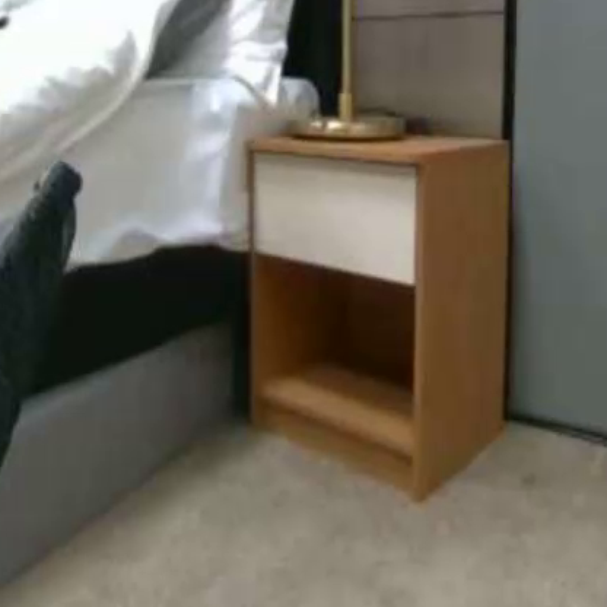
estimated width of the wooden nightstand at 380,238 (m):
0.465
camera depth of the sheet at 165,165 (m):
1.131
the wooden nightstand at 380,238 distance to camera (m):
1.127
